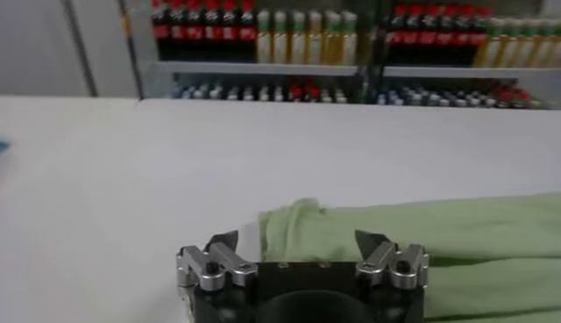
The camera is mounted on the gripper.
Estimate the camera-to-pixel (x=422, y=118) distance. about 0.557 meters
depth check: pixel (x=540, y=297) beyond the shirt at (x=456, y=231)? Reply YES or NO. NO
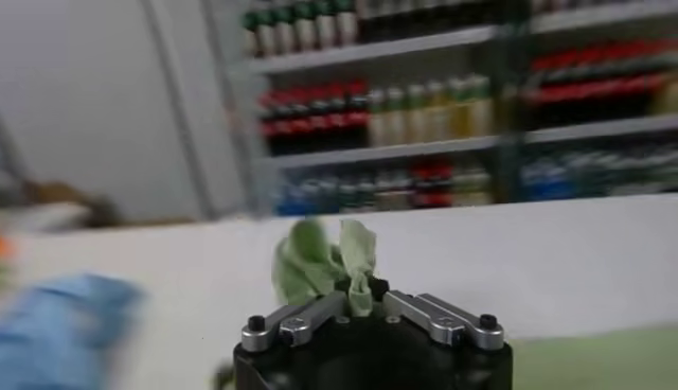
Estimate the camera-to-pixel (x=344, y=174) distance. about 1.550 meters
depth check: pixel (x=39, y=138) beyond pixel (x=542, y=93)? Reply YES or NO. YES
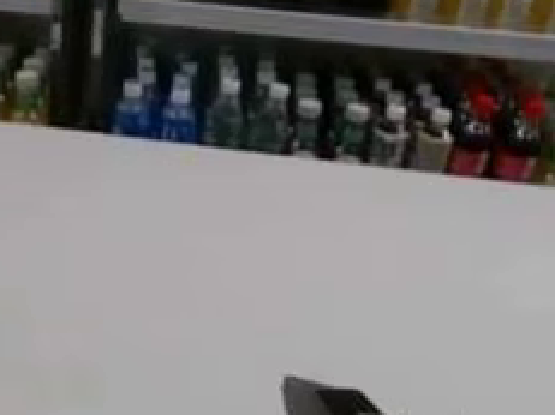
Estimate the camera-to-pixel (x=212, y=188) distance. about 0.571 meters
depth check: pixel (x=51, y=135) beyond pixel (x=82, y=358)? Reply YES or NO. YES
